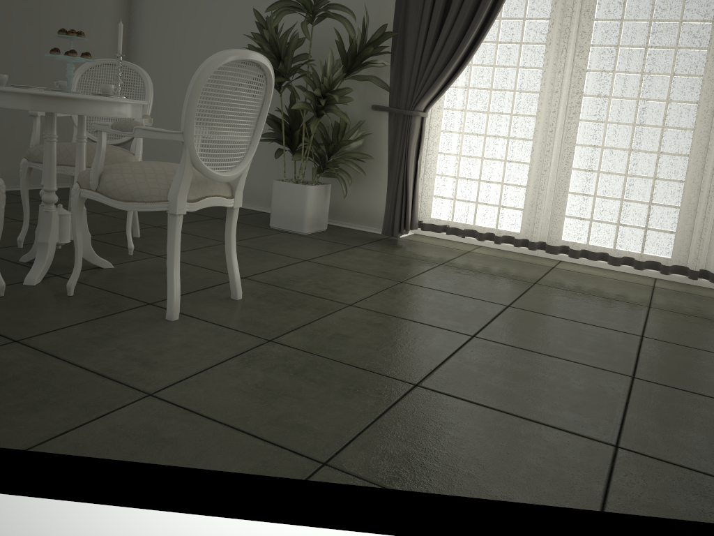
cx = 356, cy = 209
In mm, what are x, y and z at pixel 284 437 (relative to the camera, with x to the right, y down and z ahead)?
(-190, 593, 1607)

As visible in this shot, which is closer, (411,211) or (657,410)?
(657,410)

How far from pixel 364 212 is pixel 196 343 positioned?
2754 millimetres

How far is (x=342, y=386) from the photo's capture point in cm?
195

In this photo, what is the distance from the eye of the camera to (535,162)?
13.6 ft

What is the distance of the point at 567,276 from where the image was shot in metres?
3.91

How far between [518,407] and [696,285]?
2684mm

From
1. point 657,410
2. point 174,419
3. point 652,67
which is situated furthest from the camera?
point 652,67

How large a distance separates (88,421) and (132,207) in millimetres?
976

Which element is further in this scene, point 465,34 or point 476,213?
point 476,213

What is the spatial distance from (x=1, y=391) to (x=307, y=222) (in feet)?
9.22

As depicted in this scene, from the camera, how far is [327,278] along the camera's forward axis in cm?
325

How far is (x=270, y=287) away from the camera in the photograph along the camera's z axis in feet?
9.75

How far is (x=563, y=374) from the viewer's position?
2239mm

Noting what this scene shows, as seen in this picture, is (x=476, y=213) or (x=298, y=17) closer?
(x=476, y=213)

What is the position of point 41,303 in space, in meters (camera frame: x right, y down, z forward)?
(-1.25, 0.37, 2.44)

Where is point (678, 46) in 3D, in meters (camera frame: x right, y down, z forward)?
(1.90, -0.96, 3.64)

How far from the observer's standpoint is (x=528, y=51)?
405 centimetres

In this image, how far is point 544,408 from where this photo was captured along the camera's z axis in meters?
1.94

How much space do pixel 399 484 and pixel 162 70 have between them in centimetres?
504

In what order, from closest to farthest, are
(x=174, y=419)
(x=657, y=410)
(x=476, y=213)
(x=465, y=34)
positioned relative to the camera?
(x=174, y=419)
(x=657, y=410)
(x=465, y=34)
(x=476, y=213)

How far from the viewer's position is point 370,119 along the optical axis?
15.5ft

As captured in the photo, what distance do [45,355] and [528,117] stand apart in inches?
128
